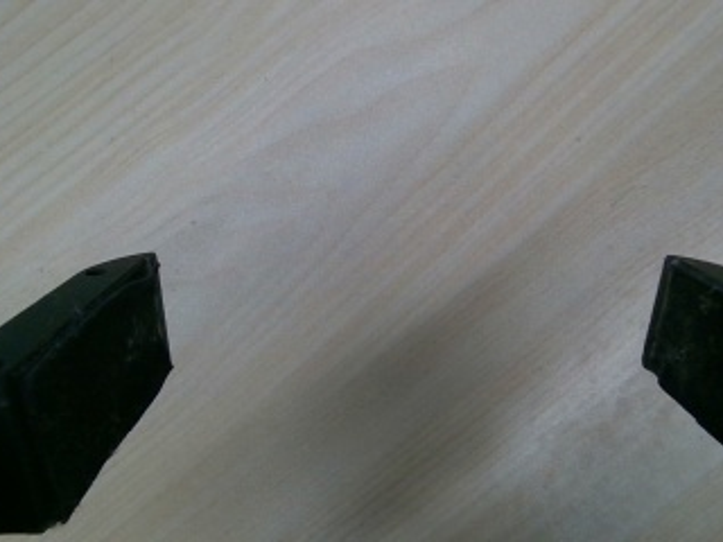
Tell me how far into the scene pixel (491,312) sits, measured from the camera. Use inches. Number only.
5.7
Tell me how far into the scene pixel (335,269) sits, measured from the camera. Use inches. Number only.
5.9
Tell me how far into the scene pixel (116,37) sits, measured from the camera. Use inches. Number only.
6.5
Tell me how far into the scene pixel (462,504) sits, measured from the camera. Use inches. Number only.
5.5
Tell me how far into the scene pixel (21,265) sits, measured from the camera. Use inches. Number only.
6.3
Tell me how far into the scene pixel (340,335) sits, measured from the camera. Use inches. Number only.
5.8
